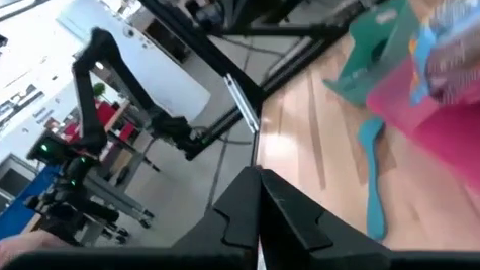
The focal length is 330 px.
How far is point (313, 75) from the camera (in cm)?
66.8
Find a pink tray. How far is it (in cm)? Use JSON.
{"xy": [447, 129], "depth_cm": 32.7}
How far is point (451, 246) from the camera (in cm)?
25.7
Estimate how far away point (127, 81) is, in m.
0.84
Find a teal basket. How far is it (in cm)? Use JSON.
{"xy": [375, 28], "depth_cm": 51.3}
